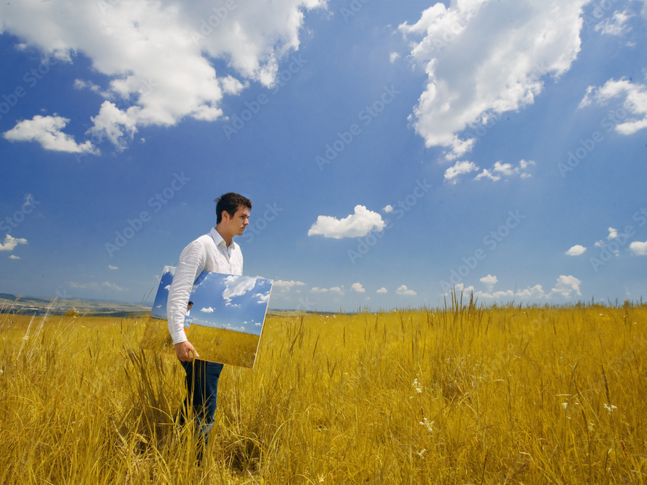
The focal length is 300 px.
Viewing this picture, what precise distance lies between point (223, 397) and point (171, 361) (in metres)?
1.80

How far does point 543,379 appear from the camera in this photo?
122 inches

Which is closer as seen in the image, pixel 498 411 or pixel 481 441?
pixel 481 441

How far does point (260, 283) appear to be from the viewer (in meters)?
2.09

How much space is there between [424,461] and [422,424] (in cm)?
28

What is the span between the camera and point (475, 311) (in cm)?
464

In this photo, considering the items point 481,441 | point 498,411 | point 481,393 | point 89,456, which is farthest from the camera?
point 481,393

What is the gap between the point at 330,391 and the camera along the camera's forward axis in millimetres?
2813

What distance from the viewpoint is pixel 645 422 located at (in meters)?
2.27

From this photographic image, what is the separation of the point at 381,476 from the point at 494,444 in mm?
955

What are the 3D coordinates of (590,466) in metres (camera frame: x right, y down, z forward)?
(1.46, 1.24, 1.76)

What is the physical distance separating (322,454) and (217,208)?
2054mm

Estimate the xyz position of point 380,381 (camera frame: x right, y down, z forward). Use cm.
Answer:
(61, 153, 337)

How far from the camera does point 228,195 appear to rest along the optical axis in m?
2.62

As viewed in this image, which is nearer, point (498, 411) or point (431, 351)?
point (498, 411)

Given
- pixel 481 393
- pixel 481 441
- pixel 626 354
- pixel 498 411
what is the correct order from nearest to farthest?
1. pixel 481 441
2. pixel 498 411
3. pixel 481 393
4. pixel 626 354

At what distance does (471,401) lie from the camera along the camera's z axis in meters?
2.94

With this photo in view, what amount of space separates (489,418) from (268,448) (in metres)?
1.69

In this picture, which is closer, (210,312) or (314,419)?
(210,312)

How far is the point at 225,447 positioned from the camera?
7.74 ft

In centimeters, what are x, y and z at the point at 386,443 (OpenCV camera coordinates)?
(41, 135, 205)

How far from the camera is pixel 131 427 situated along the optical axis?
7.60ft

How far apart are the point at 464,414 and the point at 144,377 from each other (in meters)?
2.48
